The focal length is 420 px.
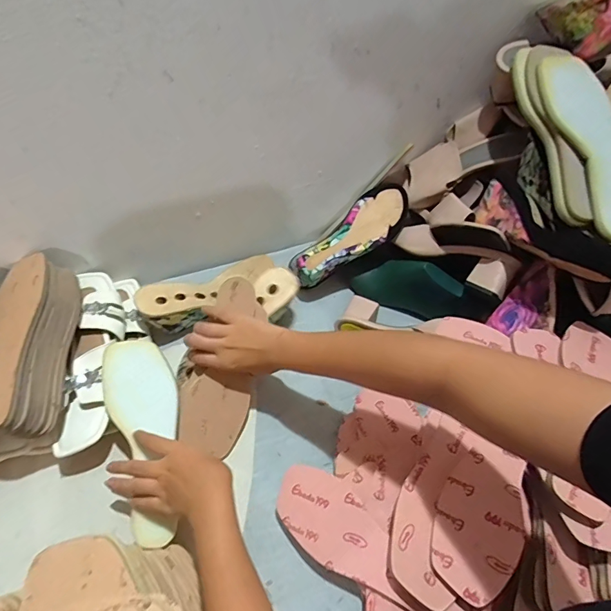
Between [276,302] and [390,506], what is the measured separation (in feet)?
1.013

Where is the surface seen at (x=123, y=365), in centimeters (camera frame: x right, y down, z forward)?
(-22.9, 7.6, 52.6)

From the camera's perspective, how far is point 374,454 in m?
0.533

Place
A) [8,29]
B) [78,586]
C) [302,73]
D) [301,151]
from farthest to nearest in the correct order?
[301,151] > [302,73] > [8,29] > [78,586]

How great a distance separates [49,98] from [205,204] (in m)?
0.232

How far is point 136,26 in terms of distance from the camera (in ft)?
1.393

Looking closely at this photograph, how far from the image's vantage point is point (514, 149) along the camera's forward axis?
62.7 centimetres

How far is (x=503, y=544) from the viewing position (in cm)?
42.0

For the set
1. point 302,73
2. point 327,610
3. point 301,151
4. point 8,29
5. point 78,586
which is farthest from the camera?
point 301,151

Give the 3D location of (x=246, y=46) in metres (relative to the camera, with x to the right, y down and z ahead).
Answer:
(-0.068, -0.296, 0.478)

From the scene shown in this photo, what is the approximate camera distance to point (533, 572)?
43.1cm

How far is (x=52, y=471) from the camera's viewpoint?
0.544m

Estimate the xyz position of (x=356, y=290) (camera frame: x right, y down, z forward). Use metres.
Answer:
(0.088, -0.025, 0.720)

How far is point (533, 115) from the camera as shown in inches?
21.01

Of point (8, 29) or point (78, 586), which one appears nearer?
point (78, 586)

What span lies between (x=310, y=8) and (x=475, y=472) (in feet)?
1.793

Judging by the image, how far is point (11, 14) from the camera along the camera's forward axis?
389 mm

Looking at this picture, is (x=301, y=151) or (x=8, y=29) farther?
(x=301, y=151)

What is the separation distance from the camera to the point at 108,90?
464mm

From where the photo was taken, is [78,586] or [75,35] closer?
[78,586]

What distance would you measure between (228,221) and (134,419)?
1.091 feet

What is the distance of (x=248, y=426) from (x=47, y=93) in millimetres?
461

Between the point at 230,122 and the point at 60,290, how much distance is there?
0.323m
